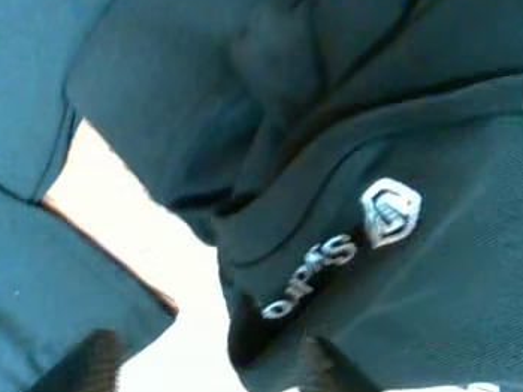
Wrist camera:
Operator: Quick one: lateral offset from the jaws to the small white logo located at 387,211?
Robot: right by 4.7 centimeters
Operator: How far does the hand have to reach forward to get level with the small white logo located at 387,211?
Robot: around 4.0 centimeters
